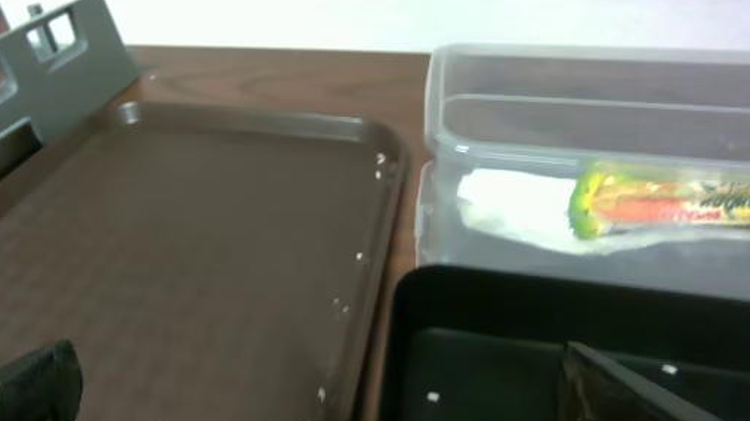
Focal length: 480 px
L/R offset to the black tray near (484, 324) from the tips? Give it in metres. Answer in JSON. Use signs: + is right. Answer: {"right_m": 0.091}
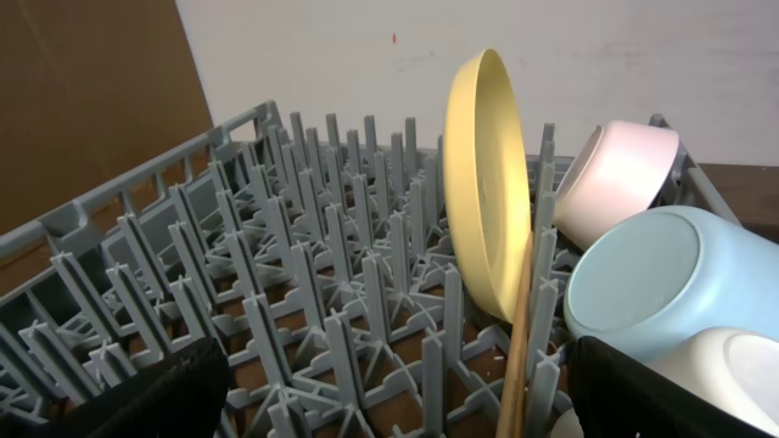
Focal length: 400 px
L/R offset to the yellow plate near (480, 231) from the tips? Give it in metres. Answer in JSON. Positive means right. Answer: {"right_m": 0.046}
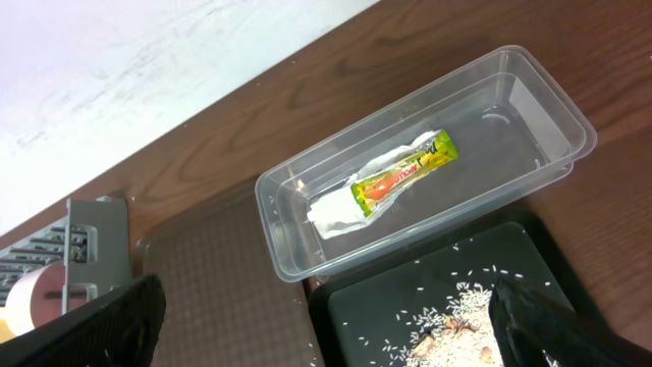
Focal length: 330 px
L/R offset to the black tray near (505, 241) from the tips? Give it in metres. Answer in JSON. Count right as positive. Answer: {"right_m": 0.202}
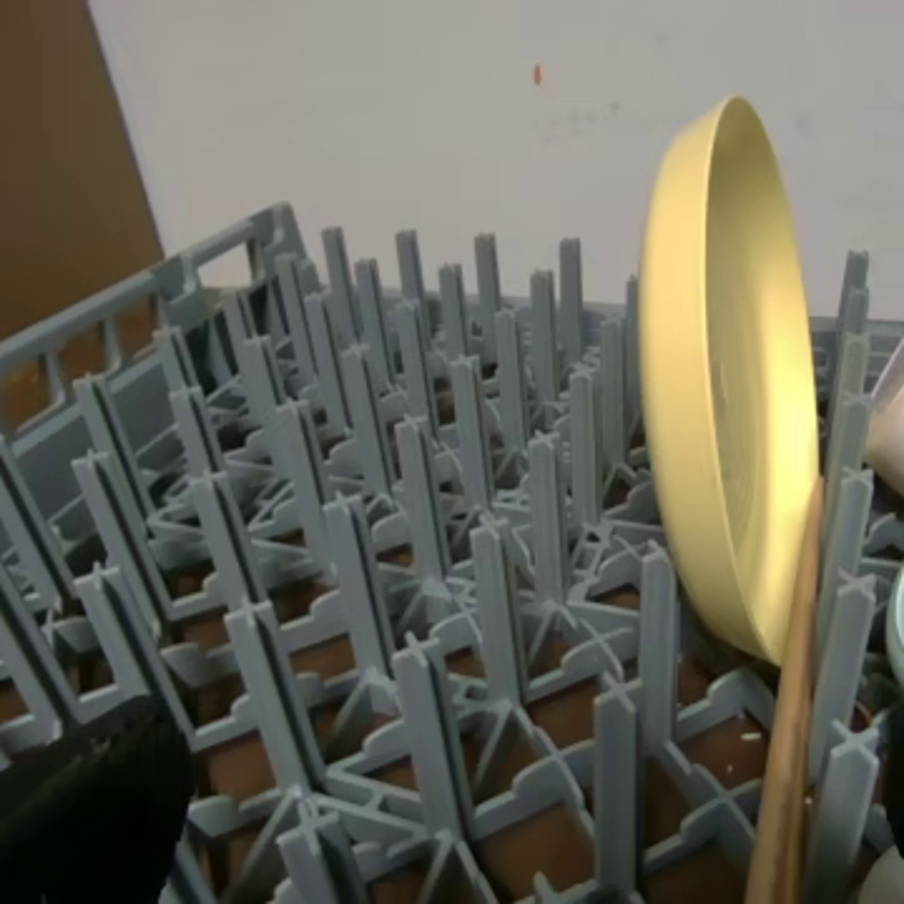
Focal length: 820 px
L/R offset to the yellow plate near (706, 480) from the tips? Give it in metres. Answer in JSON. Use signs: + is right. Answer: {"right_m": 0.046}
